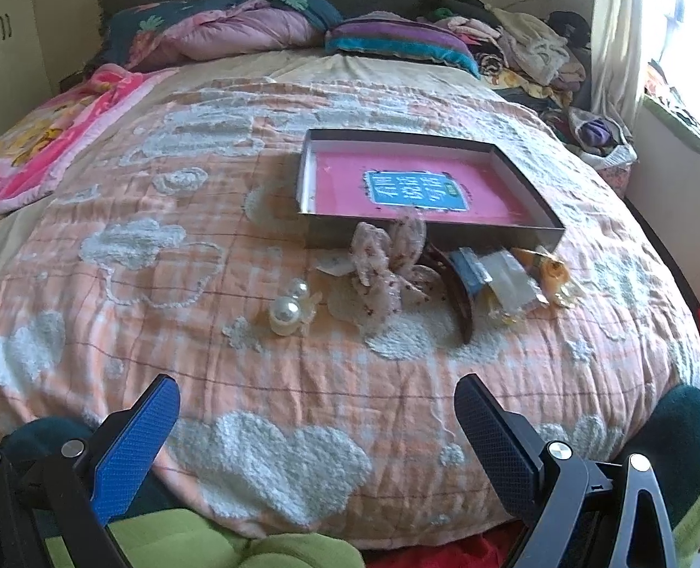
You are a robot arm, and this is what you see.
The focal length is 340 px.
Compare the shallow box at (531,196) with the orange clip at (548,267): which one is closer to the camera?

the orange clip

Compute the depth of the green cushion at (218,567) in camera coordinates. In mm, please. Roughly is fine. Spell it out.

one hundred fifty-eight millimetres

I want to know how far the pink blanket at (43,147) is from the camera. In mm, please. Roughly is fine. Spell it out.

four hundred ninety-nine millimetres

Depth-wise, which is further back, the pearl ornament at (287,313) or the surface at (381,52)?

the surface at (381,52)

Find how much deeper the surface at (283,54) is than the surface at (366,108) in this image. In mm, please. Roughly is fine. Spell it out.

four hundred forty-eight millimetres

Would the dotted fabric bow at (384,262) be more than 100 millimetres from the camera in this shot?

yes

